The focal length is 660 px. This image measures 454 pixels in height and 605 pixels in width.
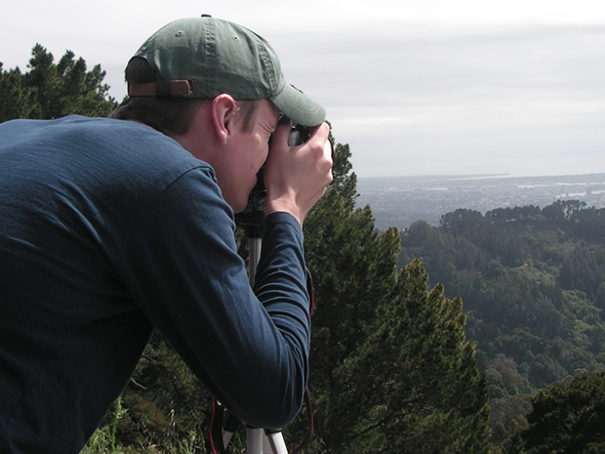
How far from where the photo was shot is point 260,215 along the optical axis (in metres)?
1.30

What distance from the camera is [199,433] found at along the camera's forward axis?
3.14 meters

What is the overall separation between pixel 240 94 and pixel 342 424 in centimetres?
1290

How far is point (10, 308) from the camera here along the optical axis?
29.0 inches

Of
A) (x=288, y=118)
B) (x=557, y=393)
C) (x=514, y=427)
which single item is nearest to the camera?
(x=288, y=118)

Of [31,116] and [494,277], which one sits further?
[494,277]

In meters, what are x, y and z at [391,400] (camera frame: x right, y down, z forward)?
(1.86, 3.61, 13.78)

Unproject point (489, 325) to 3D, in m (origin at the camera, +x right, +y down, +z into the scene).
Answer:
(17.21, 9.08, 61.03)

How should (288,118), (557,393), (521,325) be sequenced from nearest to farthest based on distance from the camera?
(288,118) < (557,393) < (521,325)

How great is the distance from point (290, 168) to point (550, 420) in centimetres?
2406

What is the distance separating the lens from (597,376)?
77.4 feet

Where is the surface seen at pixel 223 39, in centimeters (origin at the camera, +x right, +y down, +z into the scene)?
(-12, -29, 102)

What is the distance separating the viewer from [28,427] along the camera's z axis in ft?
2.51

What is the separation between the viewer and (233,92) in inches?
39.8

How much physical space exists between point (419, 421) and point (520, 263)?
2673 inches

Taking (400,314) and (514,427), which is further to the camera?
(514,427)

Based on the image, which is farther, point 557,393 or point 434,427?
point 557,393

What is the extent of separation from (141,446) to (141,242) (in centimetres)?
288

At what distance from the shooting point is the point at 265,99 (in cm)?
106

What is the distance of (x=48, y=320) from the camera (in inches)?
30.0

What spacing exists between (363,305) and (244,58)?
41.5 ft

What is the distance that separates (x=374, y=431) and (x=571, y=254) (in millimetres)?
71960

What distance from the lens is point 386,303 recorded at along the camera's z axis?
1366 cm
